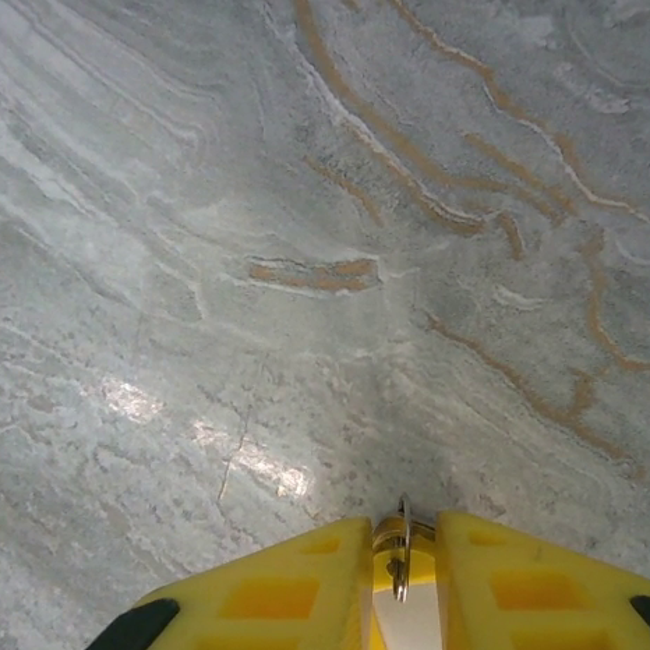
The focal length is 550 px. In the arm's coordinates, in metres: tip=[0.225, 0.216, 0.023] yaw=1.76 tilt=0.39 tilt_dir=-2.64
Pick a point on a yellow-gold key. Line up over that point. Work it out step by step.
Yellow-gold key: pixel (394, 536)
Spot straight below the gripper: (410, 522)
Error right in the picture ~ -0.004 m
Error up in the picture ~ -0.002 m
Picture right, in the arm's axes = (cos(yaw), sin(yaw)) = (cos(1.76), sin(1.76)) = (-0.188, 0.982)
Picture up, in the arm's axes = (-sin(yaw), cos(yaw)) = (-0.982, -0.188)
Move = error right * picture right + error up * picture up = -0.004 * (-0.188, 0.982) + (-0.002) * (-0.982, -0.188) = (0.003, -0.004) m
New position = tip + move = (0.225, 0.216) + (0.003, -0.004) = (0.228, 0.212) m
Length of the move = sqrt(0.003**2 + (-0.004)**2) = 0.005 m
Lined up to begin with (within 0.02 m)? 0.005 < 0.02, so yes
